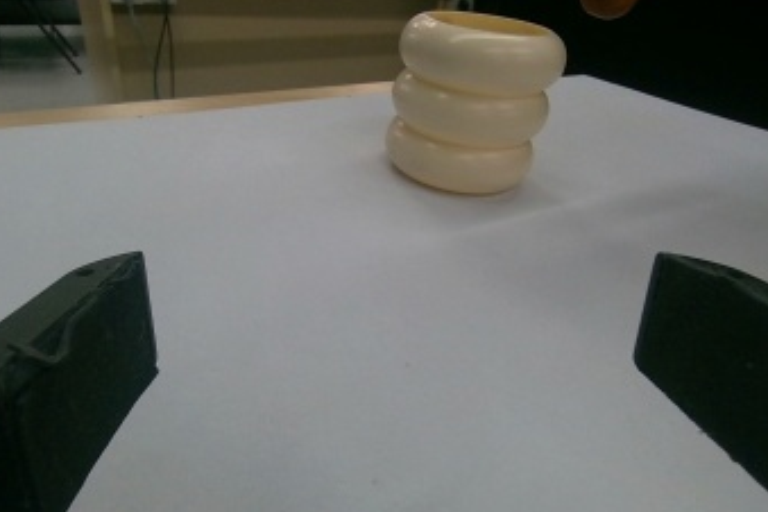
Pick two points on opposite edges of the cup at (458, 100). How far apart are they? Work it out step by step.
Actual span ≈ 9.9 cm
Edge pixels: (392, 90), (546, 115)
Span in the image = √((546 − 392)² + (115 − 90)²) = 156 px
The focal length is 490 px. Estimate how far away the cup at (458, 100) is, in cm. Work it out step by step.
Distance from the camera = focal length × actual span ÷ span in the image = 490 × 9.9 ÷ 156 = 31.1 cm
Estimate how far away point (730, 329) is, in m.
0.075
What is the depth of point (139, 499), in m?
0.144
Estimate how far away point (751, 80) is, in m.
0.644
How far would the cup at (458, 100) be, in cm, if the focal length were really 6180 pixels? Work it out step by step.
Distance from the camera = focal length × actual span ÷ span in the image = 6180 × 9.9 ÷ 156 = 392.2 cm
